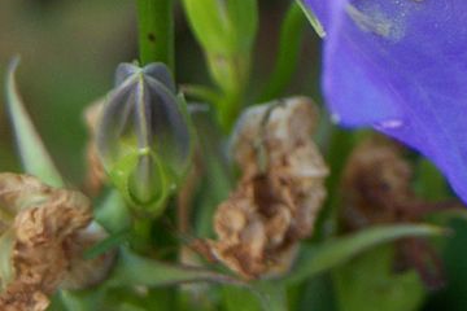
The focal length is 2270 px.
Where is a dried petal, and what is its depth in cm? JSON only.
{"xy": [271, 189], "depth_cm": 18.7}
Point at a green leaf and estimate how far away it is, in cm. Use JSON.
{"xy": [352, 248], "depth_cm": 19.0}
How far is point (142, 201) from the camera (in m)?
0.182
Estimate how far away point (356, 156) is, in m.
0.203
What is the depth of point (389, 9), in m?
0.180
